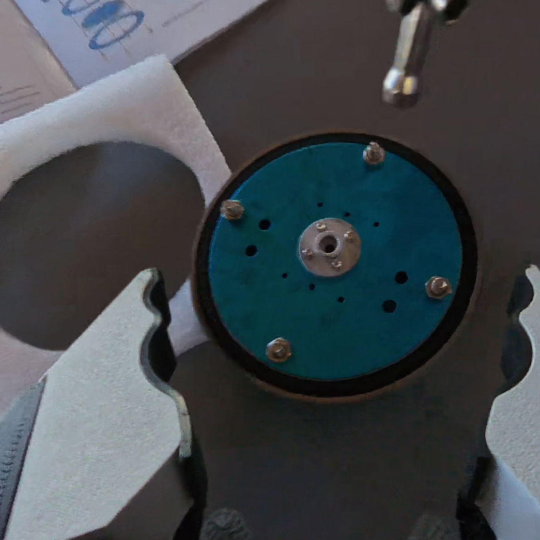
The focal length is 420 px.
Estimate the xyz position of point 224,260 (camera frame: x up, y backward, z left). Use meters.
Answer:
(0.003, -0.141, 0.013)

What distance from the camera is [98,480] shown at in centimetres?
7.0

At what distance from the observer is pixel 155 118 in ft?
0.600

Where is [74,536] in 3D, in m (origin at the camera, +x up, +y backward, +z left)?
(-0.038, -0.063, 0.027)

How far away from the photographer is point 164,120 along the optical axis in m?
0.182

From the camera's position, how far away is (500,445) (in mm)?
63

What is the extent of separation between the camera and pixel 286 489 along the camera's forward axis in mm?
134

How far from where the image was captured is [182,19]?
0.227m

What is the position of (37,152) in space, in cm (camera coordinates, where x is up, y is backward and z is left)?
(4.7, -19.2, 9.0)

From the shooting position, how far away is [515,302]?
11.3 centimetres

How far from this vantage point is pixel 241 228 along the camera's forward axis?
0.144 meters

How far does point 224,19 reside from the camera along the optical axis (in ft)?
0.721
